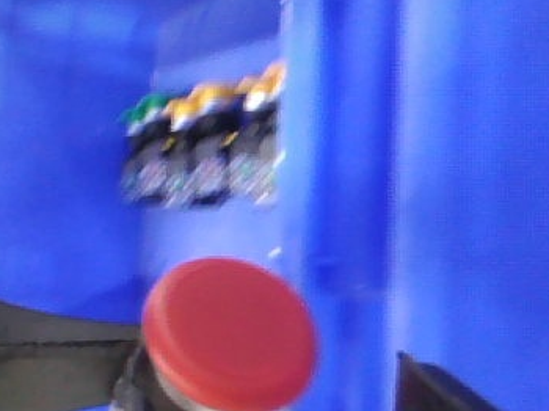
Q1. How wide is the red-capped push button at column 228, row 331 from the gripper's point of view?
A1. 0.033 metres

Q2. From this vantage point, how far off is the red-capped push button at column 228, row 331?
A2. 0.143 metres

